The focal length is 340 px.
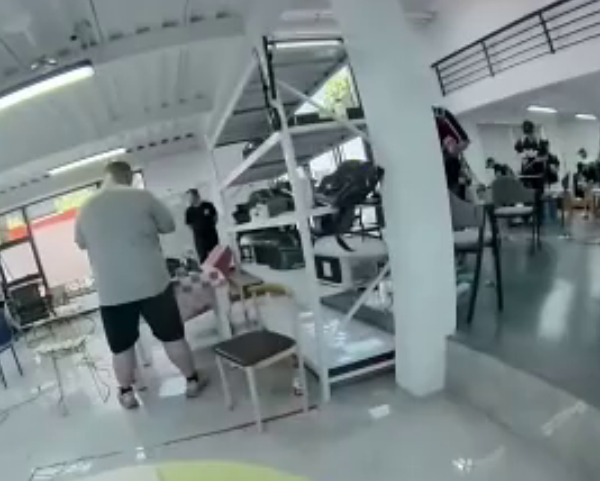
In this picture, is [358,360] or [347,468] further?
[358,360]

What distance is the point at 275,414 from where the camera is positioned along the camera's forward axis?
170.2 centimetres

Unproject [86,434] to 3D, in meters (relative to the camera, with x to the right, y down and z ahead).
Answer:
(-1.240, 1.156, 1.532)

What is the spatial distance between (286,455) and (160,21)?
3263mm

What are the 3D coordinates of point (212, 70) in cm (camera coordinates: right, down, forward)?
(-88.6, -199.6, 386.2)

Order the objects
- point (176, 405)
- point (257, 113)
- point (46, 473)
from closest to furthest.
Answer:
point (46, 473), point (176, 405), point (257, 113)

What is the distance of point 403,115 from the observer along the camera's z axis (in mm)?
1687

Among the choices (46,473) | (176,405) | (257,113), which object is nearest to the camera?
(46,473)

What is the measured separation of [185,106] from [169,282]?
10.658 ft

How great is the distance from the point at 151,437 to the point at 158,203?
1393 mm

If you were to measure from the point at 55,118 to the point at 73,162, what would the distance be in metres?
0.828

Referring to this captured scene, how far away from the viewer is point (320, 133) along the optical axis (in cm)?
198.0

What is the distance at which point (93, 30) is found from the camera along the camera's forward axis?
228.7 cm

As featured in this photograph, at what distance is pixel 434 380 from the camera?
1.796 m

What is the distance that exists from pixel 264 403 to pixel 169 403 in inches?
25.23

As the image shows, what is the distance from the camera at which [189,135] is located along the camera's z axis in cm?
510.9

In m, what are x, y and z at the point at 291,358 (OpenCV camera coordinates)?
(-0.035, 0.828, 2.376)

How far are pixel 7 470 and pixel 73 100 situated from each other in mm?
3590

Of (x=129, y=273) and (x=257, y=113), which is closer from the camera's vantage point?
(x=129, y=273)

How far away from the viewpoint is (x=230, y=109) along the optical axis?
2.377 m

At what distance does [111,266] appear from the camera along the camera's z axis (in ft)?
5.743

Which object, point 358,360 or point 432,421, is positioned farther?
point 358,360

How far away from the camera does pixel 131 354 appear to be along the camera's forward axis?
1.882 m
